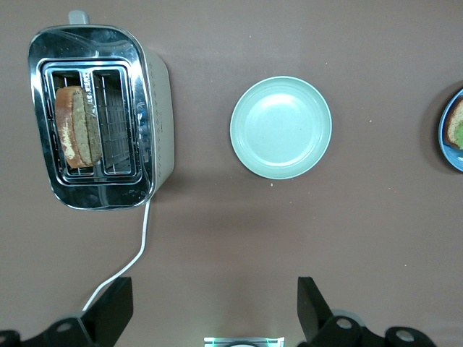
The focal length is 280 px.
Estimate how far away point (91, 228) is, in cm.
60.4
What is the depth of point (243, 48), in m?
0.53
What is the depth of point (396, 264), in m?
0.65
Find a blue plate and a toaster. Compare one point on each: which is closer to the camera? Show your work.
Blue plate: at (280, 126), depth ≈ 56.0 cm
Toaster: at (123, 77), depth ≈ 36.2 cm
Comparison: 36.2 < 56.0
Answer: toaster
